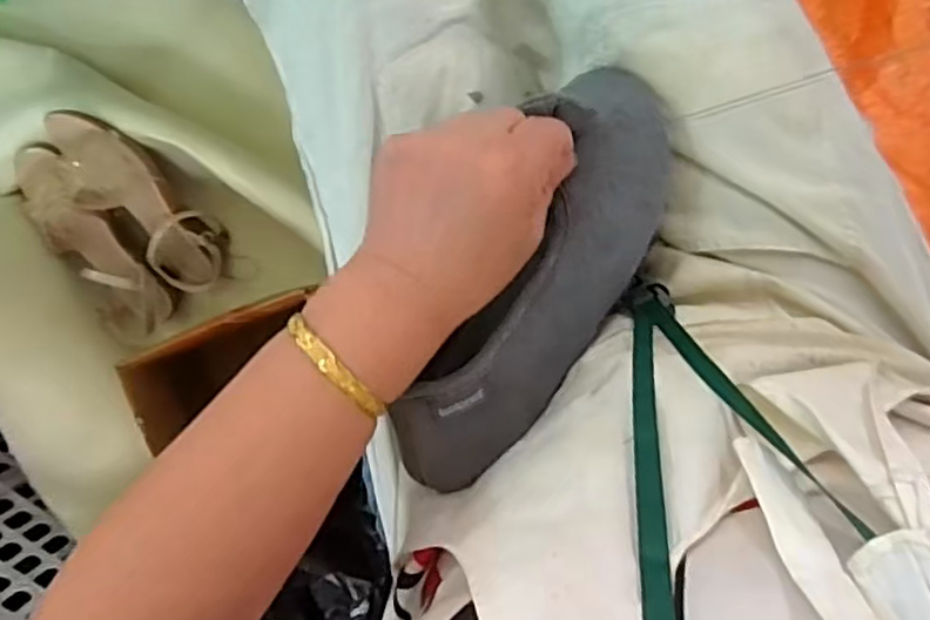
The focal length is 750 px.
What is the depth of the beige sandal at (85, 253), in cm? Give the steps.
Endpoints: (21, 150), (160, 327)
Physical span ≈ 25.8 cm
Apparent span = √((160 − 21)² + (327 − 150)²) = 225 px
Depth = focal length × physical span / apparent span = 750 × 25.8 / 225 = 86.0 cm
